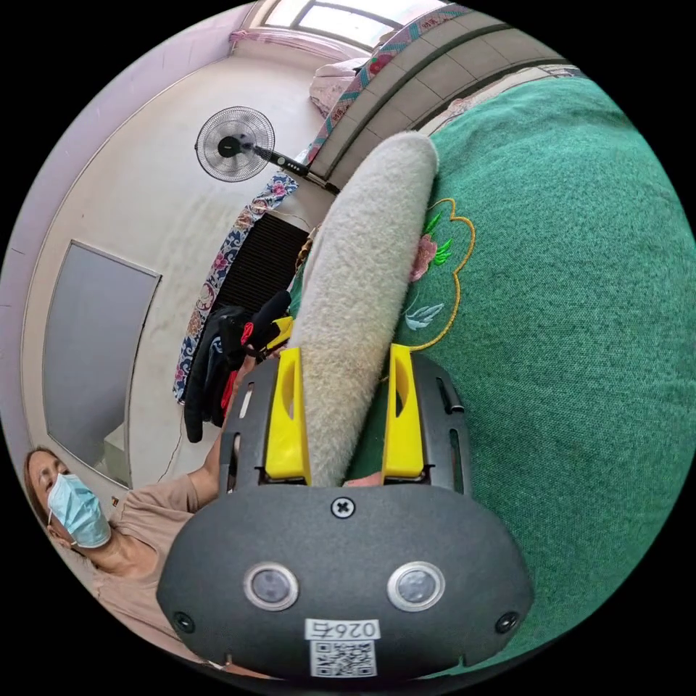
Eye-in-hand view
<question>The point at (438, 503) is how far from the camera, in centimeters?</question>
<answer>Roughly 4 cm</answer>
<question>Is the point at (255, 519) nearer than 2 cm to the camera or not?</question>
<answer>No</answer>
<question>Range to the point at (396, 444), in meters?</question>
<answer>Roughly 0.07 m</answer>
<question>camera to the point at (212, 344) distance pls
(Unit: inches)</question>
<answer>Roughly 23 in</answer>
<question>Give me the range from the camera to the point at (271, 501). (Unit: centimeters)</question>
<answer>Roughly 4 cm</answer>
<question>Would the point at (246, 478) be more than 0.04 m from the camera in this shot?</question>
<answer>Yes</answer>
